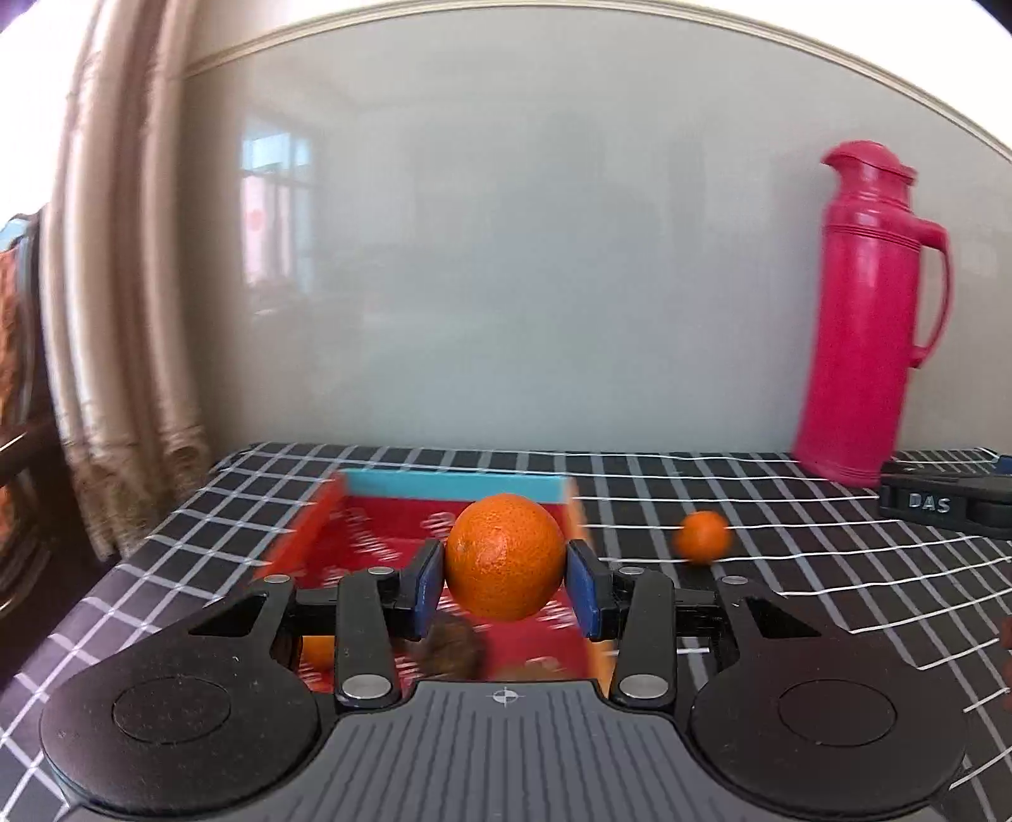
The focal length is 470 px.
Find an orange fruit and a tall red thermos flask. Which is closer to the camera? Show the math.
Orange fruit: pixel (504, 566), depth ≈ 11.9 cm
Tall red thermos flask: pixel (873, 238), depth ≈ 34.4 cm
Comparison: 11.9 < 34.4
Answer: orange fruit
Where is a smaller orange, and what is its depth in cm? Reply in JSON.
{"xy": [704, 537], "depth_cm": 30.8}
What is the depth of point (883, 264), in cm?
34.7
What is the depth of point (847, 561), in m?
0.304
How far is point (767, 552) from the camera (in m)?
0.331
